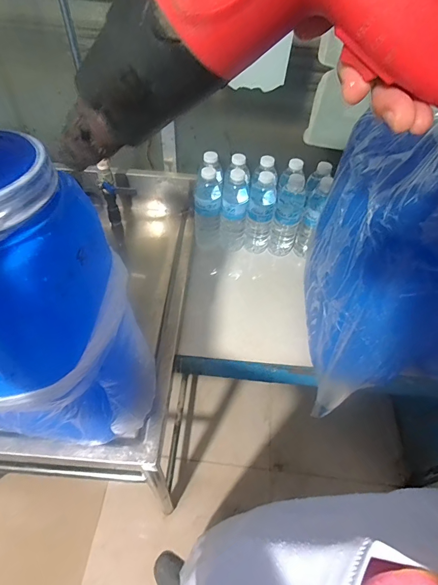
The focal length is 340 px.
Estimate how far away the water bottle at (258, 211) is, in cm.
80.4
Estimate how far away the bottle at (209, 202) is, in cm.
79.2
